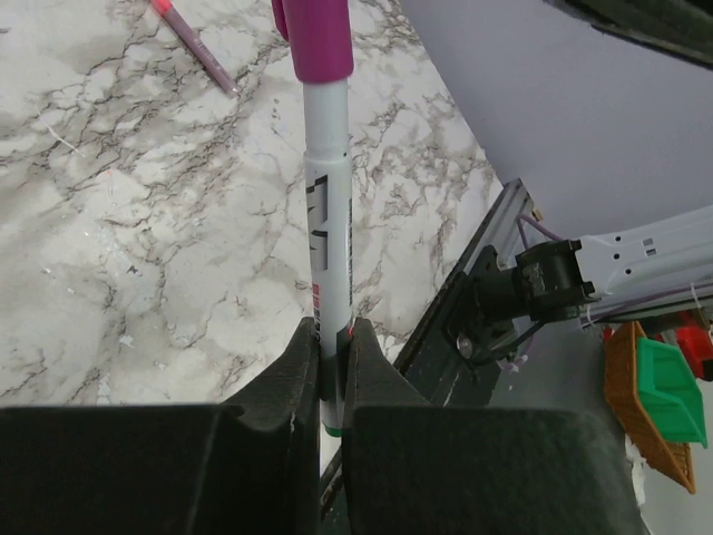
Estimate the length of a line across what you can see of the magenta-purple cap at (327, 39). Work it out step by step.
Real size: about 1.0 cm
Endpoints: (289, 43), (350, 37)
Apparent size = sqrt((350 - 289)^2 + (43 - 37)^2) = 61 px
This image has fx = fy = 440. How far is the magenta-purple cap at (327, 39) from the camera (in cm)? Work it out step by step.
Depth = focal length * real size / apparent size = 440 * 1.0 / 61 = 7.2 cm
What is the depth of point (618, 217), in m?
0.75
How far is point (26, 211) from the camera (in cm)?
25.5
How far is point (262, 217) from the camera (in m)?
0.38
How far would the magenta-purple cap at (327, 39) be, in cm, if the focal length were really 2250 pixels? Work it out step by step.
Depth = focal length * real size / apparent size = 2250 * 1.0 / 61 = 36.9 cm
